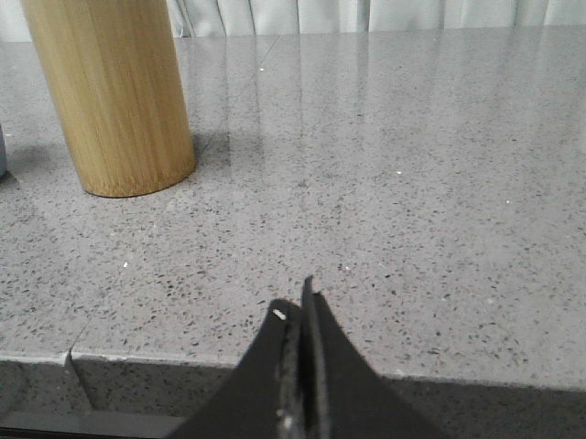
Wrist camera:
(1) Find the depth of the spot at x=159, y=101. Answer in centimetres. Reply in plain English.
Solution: Looks like 28.0 centimeters.
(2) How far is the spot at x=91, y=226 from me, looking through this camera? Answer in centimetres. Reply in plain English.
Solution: I'd estimate 27.1 centimeters.
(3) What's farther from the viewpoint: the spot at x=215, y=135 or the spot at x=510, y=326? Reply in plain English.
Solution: The spot at x=215, y=135 lies farther out.
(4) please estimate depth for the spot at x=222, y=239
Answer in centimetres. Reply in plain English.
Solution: Close to 25.3 centimeters.
